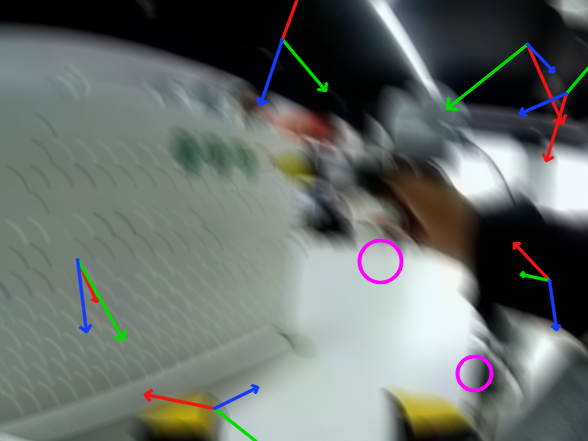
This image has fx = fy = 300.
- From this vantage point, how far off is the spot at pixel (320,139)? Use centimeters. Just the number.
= 485.1
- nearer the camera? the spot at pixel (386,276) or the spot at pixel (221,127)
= spot at pixel (221,127)
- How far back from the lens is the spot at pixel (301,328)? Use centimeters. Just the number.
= 59.1
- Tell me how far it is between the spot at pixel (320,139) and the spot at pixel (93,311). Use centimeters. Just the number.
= 485.1
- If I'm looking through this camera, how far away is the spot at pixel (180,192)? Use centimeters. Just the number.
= 35.4
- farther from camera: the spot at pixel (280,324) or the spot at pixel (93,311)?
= spot at pixel (280,324)
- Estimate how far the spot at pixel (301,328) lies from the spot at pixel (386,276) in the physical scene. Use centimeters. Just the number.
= 63.8
